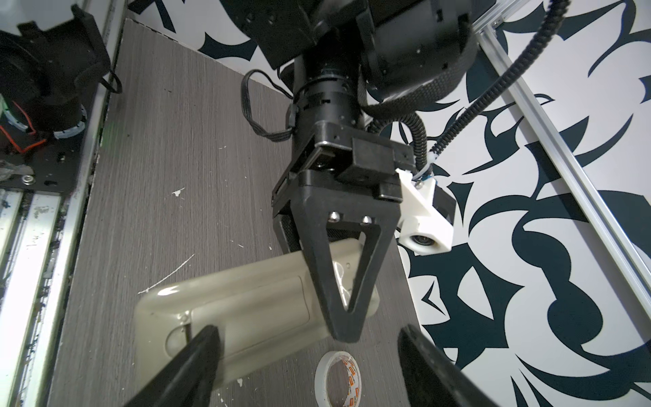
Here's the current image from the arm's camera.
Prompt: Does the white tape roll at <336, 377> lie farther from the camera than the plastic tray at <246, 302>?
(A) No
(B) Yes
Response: B

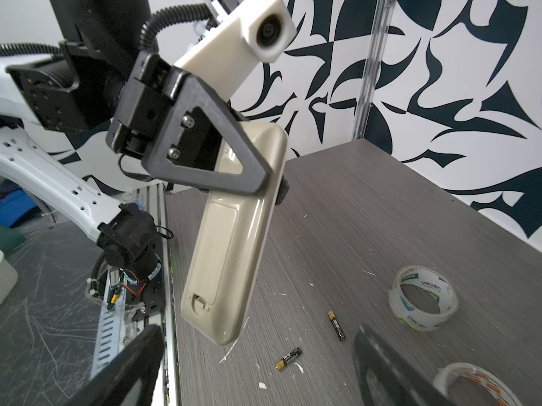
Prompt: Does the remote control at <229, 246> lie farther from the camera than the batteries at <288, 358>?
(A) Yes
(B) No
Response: B

